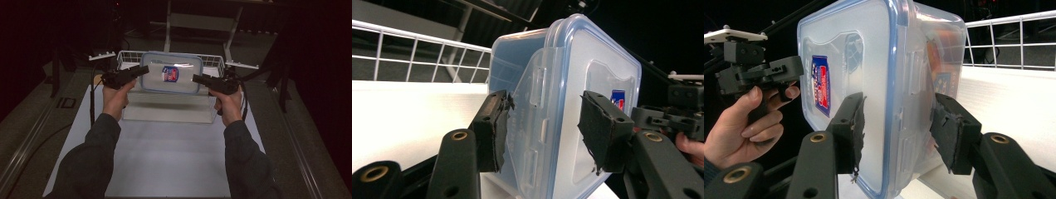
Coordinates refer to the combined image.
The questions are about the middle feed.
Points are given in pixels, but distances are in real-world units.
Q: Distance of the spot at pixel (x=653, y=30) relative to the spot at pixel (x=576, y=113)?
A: ~1.265 meters.
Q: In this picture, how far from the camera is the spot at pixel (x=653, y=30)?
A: ~1.073 meters.
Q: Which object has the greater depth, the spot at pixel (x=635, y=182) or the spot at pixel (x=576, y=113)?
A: The spot at pixel (x=576, y=113).
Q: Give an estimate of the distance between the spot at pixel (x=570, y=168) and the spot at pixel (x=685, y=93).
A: ~0.236 meters.
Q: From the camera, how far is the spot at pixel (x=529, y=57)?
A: ~0.107 meters.
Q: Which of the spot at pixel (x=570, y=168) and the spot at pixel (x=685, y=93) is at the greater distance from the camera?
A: The spot at pixel (x=685, y=93).
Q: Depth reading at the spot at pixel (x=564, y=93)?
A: ~0.095 meters.
